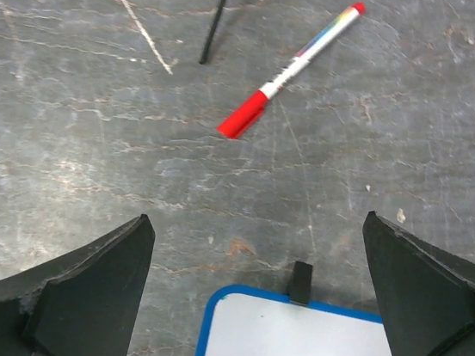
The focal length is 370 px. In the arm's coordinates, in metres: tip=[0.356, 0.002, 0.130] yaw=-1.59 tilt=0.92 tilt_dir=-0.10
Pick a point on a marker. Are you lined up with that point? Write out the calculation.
Marker: pixel (249, 111)
Spot straight below the gripper: (240, 210)
Error right in the picture: about 0.006 m
Error up in the picture: about 0.071 m
Picture right, in the arm's axes = (cos(yaw), sin(yaw)) = (cos(-1.59), sin(-1.59)) = (-0.019, -1.000)
Picture up, in the arm's axes = (-sin(yaw), cos(yaw)) = (1.000, -0.019)
Move = error right * picture right + error up * picture up = 0.006 * (-0.019, -1.000) + 0.071 * (1.000, -0.019) = (0.071, -0.007) m
Goal = tip + move = (0.356, 0.002) + (0.071, -0.007) = (0.427, -0.005) m
Length of the move = sqrt(0.071^2 + (-0.007)^2) = 0.071 m
Lined up (within 0.02 m)? 0.071 >= 0.02, so no
